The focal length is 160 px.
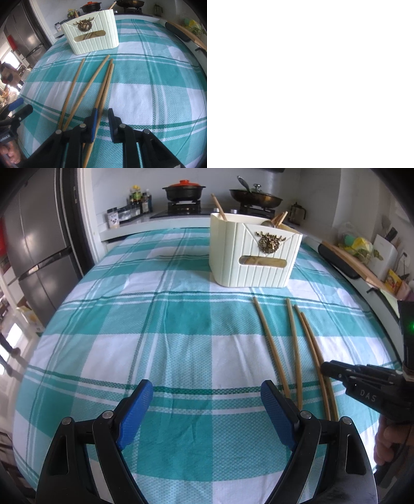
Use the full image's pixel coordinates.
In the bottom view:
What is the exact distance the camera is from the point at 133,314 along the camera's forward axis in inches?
9.21

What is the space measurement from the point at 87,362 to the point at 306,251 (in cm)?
79.1

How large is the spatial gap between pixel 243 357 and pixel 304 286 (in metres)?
0.264

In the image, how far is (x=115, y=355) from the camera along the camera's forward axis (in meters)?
0.185

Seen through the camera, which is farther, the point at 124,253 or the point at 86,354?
the point at 124,253

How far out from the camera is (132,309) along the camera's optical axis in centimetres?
24.0

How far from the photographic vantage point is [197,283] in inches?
11.38

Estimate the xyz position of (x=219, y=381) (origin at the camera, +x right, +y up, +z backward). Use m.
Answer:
(0.015, -0.046, -0.171)

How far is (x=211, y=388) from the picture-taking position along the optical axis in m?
0.165

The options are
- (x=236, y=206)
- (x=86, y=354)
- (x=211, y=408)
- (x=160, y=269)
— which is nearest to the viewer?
(x=211, y=408)

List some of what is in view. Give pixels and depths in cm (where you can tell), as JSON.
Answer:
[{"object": "fridge", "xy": [38, 246]}, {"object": "pan", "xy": [254, 197]}, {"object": "red-lidded pot", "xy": [184, 190]}, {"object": "wooden board", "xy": [354, 263]}, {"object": "teal checked tablecloth", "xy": [155, 336], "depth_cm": 20.7}, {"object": "cream ribbed utensil holder", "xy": [253, 253], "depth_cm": 22.9}]

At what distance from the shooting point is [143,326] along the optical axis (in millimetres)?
218

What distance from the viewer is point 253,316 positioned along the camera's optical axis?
0.769 feet

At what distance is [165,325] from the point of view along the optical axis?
220 millimetres

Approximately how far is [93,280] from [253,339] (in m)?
0.393

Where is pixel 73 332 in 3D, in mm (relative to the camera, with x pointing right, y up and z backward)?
(-232, 11, -208)

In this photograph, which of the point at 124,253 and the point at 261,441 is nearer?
the point at 261,441

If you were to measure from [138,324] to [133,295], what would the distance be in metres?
0.079
